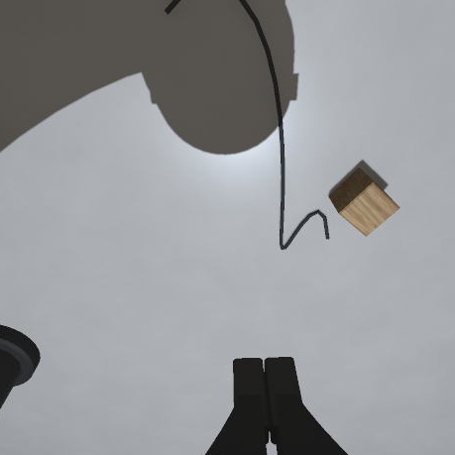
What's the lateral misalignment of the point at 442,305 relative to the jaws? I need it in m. Right by 0.230m
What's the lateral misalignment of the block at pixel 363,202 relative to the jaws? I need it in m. Right by 0.098m
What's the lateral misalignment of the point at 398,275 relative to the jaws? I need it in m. Right by 0.167m
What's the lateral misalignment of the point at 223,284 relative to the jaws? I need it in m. Left by 0.019m
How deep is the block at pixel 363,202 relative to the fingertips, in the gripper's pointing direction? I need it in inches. 6.8in
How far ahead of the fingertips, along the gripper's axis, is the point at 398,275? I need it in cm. 21.0cm
